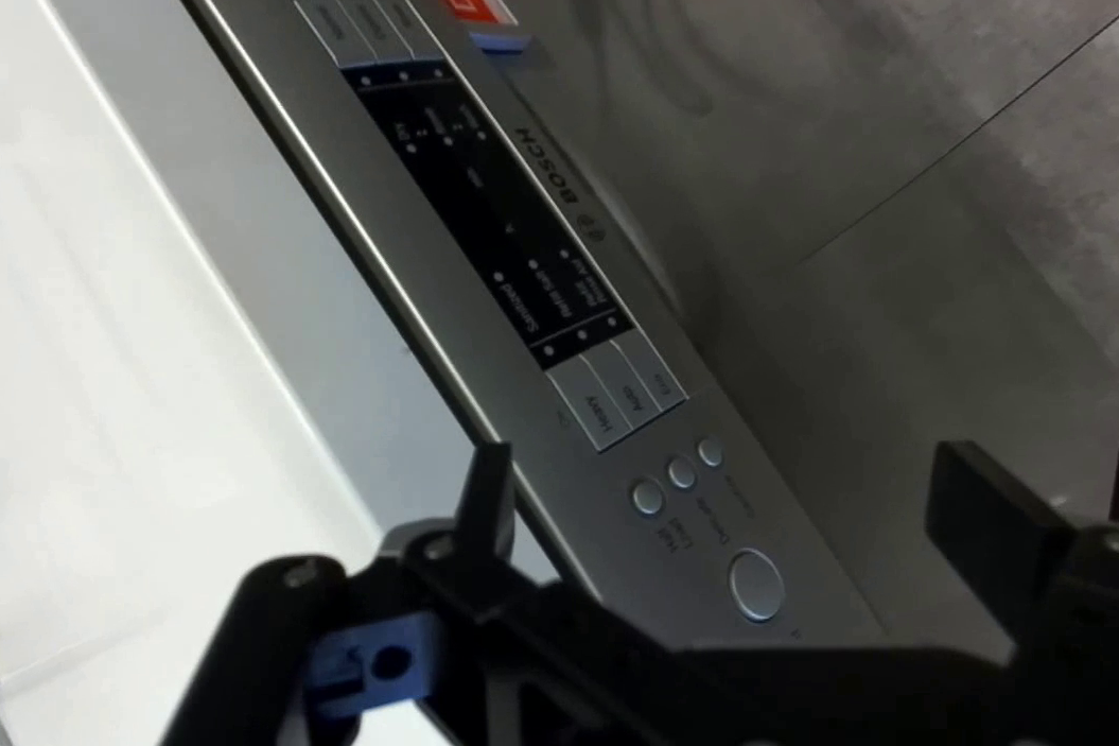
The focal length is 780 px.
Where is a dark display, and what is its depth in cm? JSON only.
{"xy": [566, 314], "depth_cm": 25.0}
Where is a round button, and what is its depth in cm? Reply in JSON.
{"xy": [755, 579], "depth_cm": 24.1}
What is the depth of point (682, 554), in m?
0.229
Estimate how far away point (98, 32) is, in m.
0.210
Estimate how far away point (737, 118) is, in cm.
100.2
